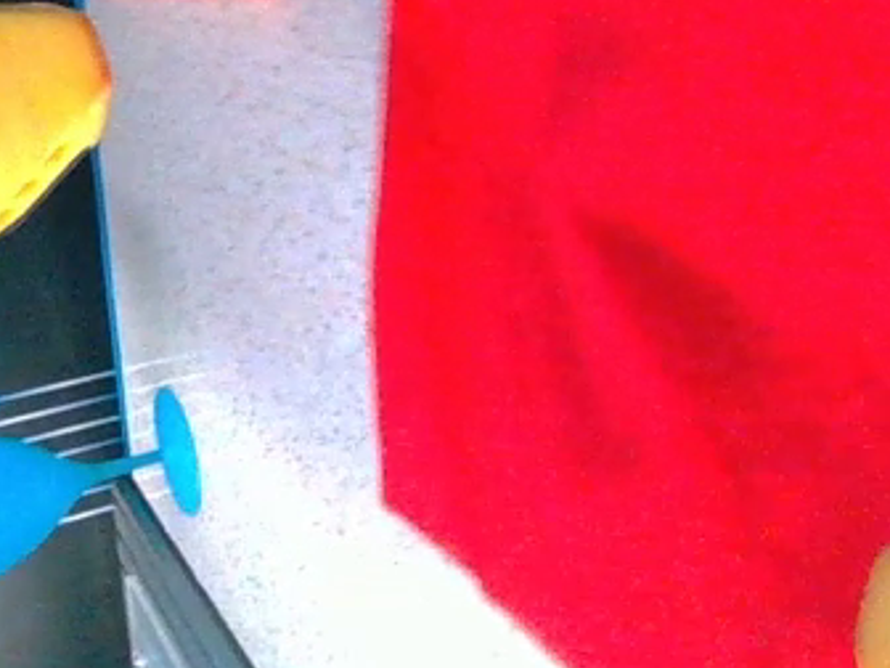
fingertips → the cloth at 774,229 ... 10.1 cm
